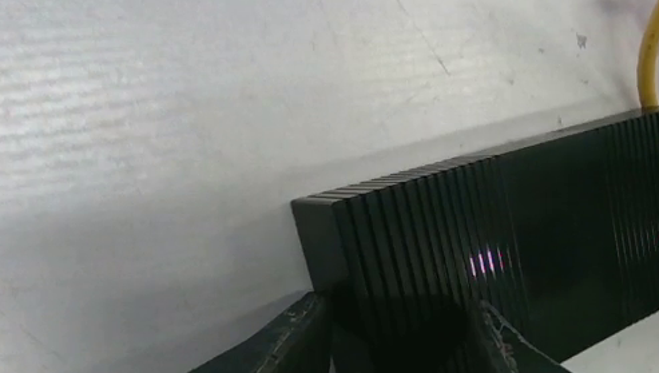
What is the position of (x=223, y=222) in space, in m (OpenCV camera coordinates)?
(-0.026, 0.009, 0.150)

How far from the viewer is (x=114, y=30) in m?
0.142

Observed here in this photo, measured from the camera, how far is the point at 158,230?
5.68 inches

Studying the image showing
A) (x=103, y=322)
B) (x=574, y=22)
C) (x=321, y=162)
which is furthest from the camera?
(x=574, y=22)

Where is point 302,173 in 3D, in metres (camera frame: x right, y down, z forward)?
(-0.007, -0.003, 0.159)

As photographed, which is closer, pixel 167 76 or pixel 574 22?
pixel 167 76

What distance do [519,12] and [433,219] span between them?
0.088m

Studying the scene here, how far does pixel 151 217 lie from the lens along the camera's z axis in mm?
144

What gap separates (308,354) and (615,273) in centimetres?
10.7

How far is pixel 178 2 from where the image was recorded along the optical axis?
5.83 inches

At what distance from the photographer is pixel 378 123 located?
0.168m

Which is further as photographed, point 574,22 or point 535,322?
point 574,22

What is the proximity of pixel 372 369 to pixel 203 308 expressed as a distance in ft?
0.146

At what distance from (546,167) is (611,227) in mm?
33

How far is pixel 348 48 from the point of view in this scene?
16.5 centimetres

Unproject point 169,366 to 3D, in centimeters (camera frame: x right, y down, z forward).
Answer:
(-3.8, 4.4, 14.4)

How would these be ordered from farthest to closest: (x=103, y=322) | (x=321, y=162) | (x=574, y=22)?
(x=574, y=22) → (x=321, y=162) → (x=103, y=322)

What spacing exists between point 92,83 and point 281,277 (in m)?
0.063

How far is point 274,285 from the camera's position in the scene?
155 millimetres

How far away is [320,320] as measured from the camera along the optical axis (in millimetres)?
130

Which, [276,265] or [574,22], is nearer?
[276,265]

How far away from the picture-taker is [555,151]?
0.529 feet
